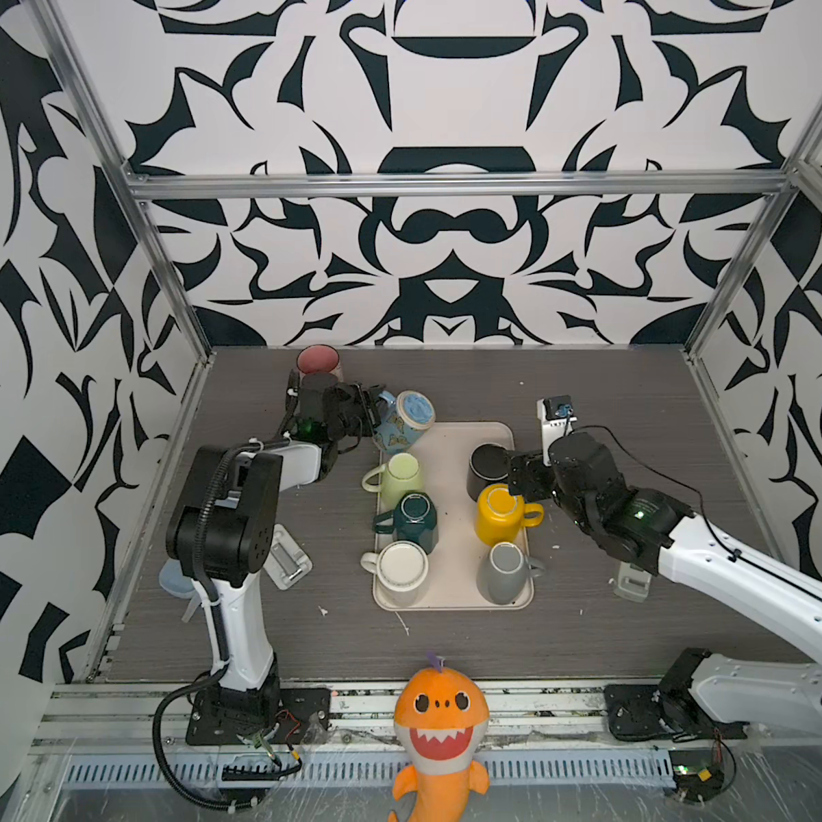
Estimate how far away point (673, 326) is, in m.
1.229
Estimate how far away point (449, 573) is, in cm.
88.5
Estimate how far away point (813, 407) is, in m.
0.894
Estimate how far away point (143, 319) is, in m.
1.044
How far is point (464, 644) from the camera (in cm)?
81.8
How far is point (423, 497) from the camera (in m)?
0.858
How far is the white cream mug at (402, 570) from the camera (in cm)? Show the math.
Edge pixels: (377, 585), (427, 555)
Actual size ≈ 9.0 cm
Apparent size = √((427 − 377)² + (585 − 555)²) = 58 px
Focal length ≈ 520 px
Distance = focal length × actual size / apparent size = 520 × 9.0 / 58 = 80.7 cm
